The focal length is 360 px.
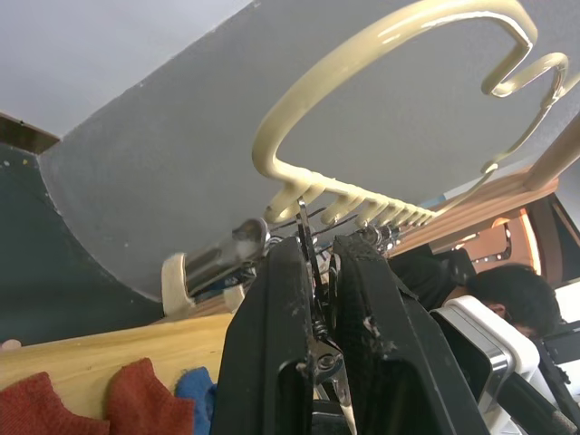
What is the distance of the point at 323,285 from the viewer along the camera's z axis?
9.1cm

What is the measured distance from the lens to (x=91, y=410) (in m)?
0.256

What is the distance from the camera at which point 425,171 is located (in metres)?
0.817

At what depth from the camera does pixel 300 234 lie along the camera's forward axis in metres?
0.094

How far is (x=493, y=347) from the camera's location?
0.148 metres

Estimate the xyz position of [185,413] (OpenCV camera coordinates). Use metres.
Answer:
(-0.087, 0.176, 0.308)

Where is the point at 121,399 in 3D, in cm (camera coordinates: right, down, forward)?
(-12.6, 14.5, 27.3)

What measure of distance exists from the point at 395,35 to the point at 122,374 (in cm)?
31.1

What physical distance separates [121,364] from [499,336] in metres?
0.274

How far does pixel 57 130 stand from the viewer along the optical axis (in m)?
1.024

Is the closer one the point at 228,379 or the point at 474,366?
the point at 228,379

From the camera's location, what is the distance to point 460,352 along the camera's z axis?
0.155 meters

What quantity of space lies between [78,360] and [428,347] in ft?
0.910

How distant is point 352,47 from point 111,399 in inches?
12.00

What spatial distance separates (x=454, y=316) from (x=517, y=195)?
0.376 meters

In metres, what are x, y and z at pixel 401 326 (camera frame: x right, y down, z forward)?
(0.021, 0.020, 0.063)

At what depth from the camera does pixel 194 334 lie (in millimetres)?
369

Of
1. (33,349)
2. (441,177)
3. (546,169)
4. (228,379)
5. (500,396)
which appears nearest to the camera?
(228,379)

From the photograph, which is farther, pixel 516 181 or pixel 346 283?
pixel 516 181

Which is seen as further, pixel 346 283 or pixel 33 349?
pixel 33 349

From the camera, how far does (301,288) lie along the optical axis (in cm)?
7.1

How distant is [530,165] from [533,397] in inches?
15.64

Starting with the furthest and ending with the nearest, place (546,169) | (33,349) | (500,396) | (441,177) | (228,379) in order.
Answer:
(441,177) → (546,169) → (33,349) → (500,396) → (228,379)
